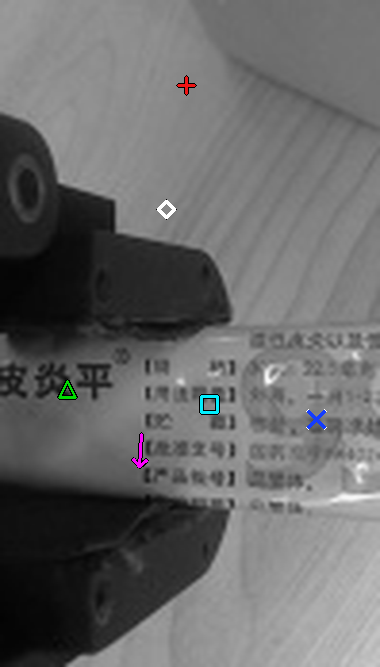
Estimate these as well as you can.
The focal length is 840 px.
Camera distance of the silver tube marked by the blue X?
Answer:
~8.4 cm.
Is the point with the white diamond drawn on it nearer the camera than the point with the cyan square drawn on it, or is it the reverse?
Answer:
The point with the cyan square drawn on it.
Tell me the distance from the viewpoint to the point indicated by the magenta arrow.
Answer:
~9.0 cm.
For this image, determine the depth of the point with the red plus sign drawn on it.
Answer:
~25.4 cm.
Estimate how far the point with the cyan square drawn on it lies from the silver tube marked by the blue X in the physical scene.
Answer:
~1.1 cm.
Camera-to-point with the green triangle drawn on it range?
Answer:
~9.2 cm.
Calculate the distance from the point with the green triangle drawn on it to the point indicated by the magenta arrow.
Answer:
~1.2 cm.
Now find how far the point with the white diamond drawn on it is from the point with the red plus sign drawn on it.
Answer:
~3.8 cm.
